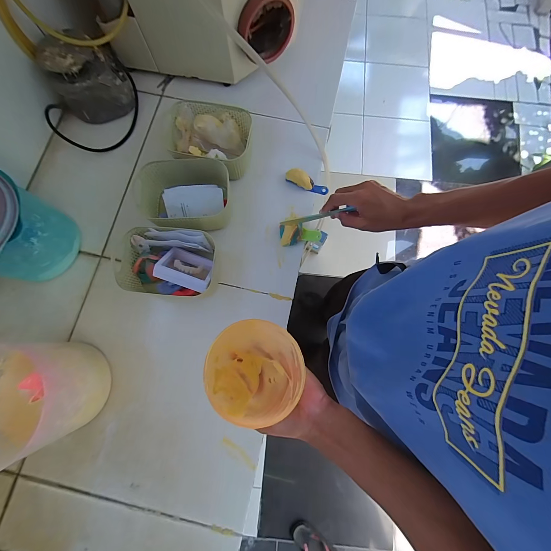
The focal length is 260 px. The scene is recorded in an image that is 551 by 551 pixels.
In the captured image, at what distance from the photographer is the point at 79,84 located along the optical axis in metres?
0.52

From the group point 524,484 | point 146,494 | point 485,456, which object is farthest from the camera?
point 146,494

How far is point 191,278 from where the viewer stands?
437 mm

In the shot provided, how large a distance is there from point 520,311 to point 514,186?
0.860 ft

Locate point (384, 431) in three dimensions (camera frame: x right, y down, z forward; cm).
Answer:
(13.3, 18.9, 31.9)

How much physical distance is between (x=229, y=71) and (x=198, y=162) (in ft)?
0.81

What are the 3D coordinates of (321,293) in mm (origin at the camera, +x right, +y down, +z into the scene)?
(233, 92, 1315)

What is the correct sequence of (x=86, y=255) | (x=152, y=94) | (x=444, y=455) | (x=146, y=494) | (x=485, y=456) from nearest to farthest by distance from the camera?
(x=485, y=456)
(x=444, y=455)
(x=146, y=494)
(x=86, y=255)
(x=152, y=94)

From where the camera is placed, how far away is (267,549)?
1102mm

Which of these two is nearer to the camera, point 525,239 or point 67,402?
point 525,239

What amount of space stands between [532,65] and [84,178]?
2.51m

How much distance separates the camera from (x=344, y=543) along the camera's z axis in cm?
113.7

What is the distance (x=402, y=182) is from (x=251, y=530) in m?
1.83

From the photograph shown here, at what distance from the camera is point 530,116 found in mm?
1572

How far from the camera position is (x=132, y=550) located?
1.398 feet

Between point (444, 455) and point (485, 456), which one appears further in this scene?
point (444, 455)

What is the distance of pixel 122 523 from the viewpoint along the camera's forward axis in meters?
0.43

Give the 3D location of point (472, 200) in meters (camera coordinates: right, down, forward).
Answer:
(0.280, -0.106, 0.372)

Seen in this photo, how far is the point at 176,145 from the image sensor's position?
54.7 cm

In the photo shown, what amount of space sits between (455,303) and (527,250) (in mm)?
65

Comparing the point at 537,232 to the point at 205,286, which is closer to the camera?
the point at 537,232

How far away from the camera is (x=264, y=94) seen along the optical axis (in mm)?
600

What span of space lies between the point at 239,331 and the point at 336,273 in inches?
42.96
